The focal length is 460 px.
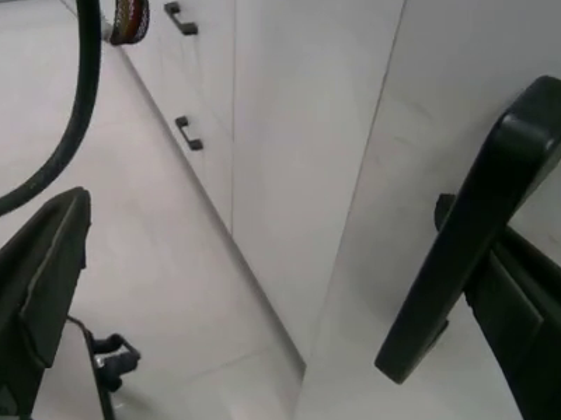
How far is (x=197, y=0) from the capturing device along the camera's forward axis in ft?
2.269

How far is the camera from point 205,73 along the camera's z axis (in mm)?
731

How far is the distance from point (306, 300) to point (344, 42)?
312 millimetres

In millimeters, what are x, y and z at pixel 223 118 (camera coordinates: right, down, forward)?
(-88, -141, 699)

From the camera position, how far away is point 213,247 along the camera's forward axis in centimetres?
94.6

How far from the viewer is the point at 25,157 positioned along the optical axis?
41.15 inches

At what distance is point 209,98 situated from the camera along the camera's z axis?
735 mm

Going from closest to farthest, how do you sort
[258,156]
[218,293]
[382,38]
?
1. [382,38]
2. [258,156]
3. [218,293]

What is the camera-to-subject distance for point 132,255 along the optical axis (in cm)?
91.2

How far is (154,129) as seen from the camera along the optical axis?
119.5 cm

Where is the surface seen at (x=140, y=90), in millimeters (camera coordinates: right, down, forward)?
(-412, -355, 1320)

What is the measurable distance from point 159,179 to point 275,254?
21.06 inches

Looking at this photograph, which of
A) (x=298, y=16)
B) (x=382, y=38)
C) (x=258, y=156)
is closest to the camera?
(x=382, y=38)

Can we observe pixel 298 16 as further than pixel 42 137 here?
No

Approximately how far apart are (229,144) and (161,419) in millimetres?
441

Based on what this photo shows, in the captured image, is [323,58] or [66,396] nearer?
[323,58]

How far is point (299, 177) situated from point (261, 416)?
1.371 ft

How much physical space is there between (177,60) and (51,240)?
0.830m

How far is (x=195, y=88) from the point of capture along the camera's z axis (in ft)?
2.613

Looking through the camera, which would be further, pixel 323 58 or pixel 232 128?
pixel 232 128

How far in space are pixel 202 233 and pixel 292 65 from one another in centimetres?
56.2

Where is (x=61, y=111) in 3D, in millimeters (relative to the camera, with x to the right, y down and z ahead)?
(-588, -267, 1178)

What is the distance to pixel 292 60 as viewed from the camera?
47.0 cm
